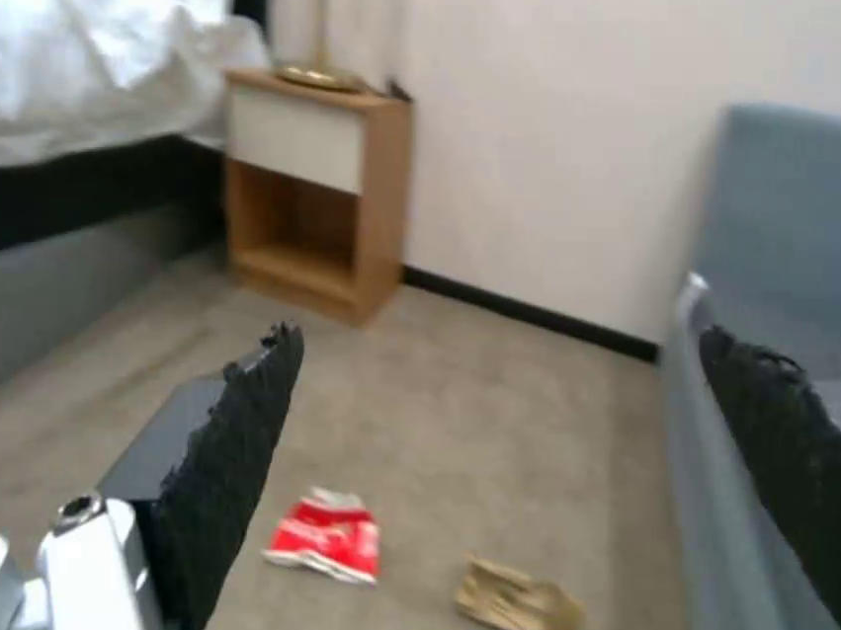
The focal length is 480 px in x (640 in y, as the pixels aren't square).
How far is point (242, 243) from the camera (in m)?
1.356
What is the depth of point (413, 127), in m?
1.425
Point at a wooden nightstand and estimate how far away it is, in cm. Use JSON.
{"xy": [317, 158], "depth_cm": 118.6}
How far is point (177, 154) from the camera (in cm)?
126.9
